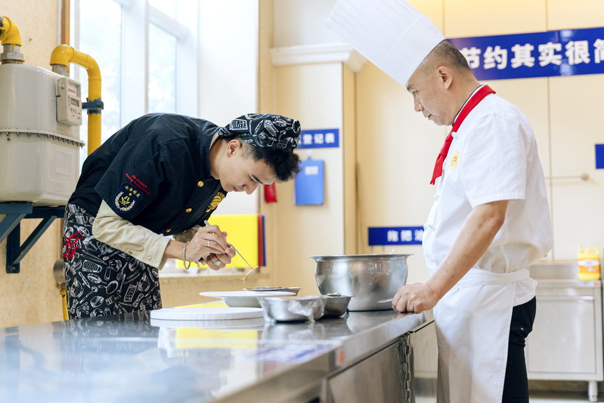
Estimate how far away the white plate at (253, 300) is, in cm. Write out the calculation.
Edges: (199, 293), (295, 295)
Actual size ≈ 24.6 cm
Size in the image = √((295 − 199)² + (295 − 293)²) = 96 px
Focal length ≈ 560 px
Distance = focal length × actual size ÷ size in the image = 560 × 24.6 ÷ 96 = 143.5 cm
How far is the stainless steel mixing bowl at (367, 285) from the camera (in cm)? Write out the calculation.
Edges: (316, 282), (406, 282)
Actual size ≈ 23.0 cm
Size in the image = 406 − 316 = 90 px
Distance = focal length × actual size ÷ size in the image = 560 × 23.0 ÷ 90 = 143.1 cm
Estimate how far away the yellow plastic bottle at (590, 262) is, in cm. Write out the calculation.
Edges: (581, 244), (582, 279)
Actual size ≈ 23.4 cm
Size in the image = √((582 − 581)² + (279 − 244)²) = 35 px
Distance = focal length × actual size ÷ size in the image = 560 × 23.4 ÷ 35 = 374.4 cm
